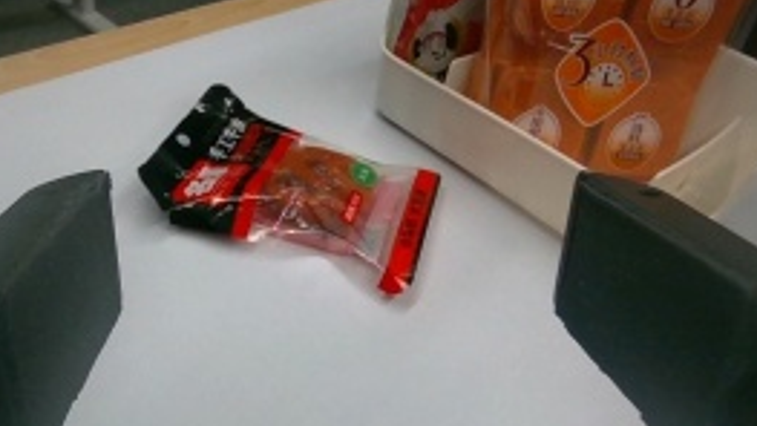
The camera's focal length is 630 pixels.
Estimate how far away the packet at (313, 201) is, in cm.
34.7
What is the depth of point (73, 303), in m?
0.089
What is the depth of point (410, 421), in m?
0.262
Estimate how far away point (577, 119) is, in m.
0.369
